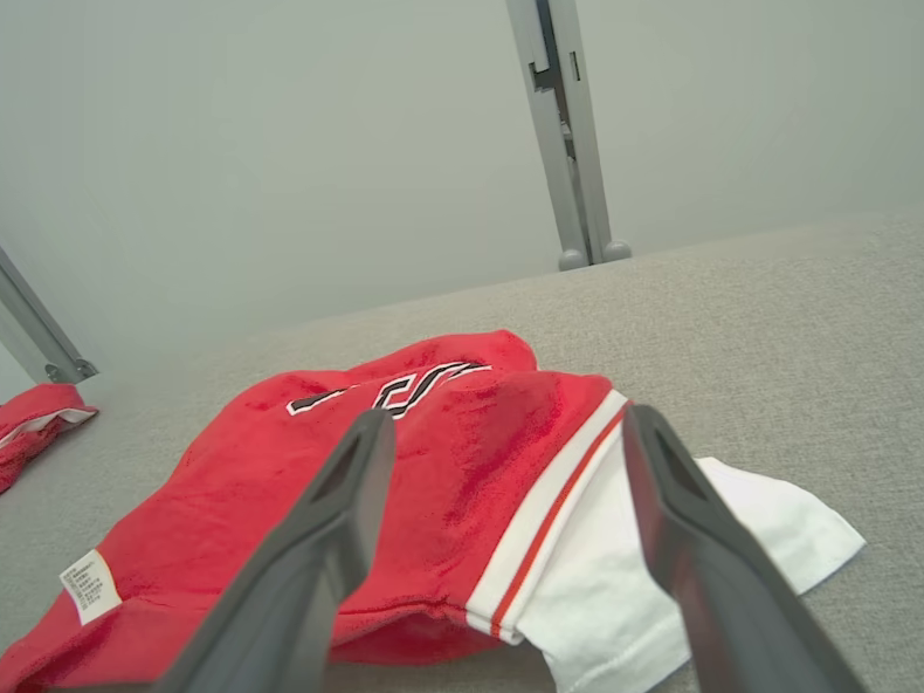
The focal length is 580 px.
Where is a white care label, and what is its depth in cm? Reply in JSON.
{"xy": [84, 576], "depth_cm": 28.8}
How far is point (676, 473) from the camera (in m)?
0.09
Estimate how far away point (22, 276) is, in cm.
104.1
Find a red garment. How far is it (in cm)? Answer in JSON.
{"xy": [505, 424], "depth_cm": 22.3}
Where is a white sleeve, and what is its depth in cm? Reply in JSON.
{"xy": [599, 617], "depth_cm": 19.9}
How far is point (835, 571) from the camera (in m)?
0.23
